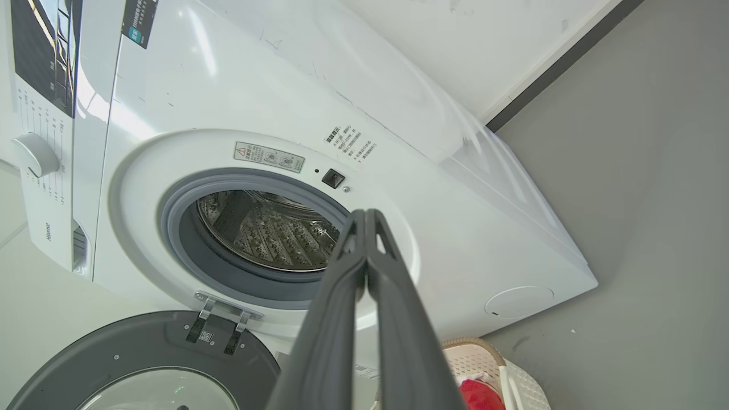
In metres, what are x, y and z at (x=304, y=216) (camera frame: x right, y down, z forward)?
(-0.189, 0.050, 0.913)

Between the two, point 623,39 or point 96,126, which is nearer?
point 96,126

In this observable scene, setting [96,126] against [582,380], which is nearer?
[96,126]

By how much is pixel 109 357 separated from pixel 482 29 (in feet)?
3.466

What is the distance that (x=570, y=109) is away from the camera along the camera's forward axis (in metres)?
0.692

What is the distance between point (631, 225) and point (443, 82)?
0.573m

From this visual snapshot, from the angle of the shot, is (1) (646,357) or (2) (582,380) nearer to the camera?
(1) (646,357)

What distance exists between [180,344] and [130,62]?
18.90 inches

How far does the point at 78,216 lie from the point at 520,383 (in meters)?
0.696

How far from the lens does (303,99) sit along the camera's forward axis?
266 millimetres

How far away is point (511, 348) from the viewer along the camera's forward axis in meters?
0.532

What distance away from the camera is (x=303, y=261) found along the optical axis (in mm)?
781

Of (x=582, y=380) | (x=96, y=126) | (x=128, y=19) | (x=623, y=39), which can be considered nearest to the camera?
(x=128, y=19)

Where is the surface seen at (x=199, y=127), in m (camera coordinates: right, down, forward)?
(-0.171, -0.077, 0.292)

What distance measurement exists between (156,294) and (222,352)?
169 millimetres

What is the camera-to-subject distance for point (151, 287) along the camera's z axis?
513 mm

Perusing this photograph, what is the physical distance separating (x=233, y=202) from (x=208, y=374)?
0.372 metres

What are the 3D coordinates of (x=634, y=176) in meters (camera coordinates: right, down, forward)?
(0.502, -0.045, 0.495)

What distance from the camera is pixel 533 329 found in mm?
513

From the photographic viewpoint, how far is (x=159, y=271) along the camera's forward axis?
508mm

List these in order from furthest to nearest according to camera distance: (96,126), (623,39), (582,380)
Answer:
1. (623,39)
2. (582,380)
3. (96,126)

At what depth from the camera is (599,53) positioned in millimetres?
691

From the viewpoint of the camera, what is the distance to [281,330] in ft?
1.997
